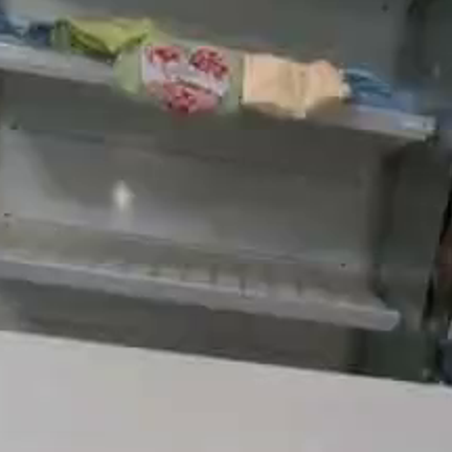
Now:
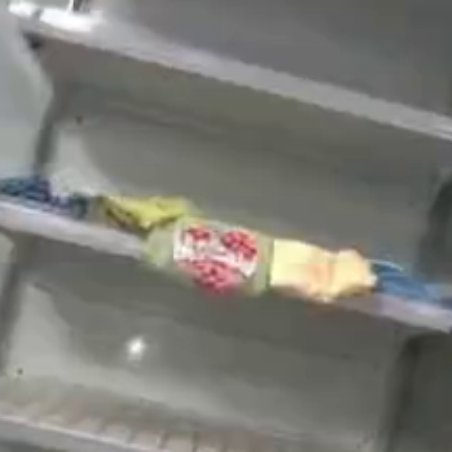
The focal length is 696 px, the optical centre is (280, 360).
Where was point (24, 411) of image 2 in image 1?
[19, 251]
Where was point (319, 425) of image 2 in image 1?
[305, 247]
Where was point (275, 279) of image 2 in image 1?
[247, 97]
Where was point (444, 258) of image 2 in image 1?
[419, 64]
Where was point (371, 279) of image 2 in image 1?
[344, 90]
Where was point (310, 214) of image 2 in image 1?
[282, 27]
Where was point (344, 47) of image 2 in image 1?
out of view
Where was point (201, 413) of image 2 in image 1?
[190, 243]
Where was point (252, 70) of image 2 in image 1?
out of view
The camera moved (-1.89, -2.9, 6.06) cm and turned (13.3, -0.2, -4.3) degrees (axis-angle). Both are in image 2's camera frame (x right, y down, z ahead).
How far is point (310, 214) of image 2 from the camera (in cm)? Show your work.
Same point in image 1: (282, 27)
Lens distortion: small
Corrected for the turn = (282, 27) rotated by (-13.3, 0.2, 4.3) degrees = (301, 210)
Disparity in x = 301 − 310 = -9 px, too small to triangulate
Depth ≈ 160.7 cm
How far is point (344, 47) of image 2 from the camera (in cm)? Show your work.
Same point in image 1: out of view, so can't triangulate
Depth ≈ 158.5 cm
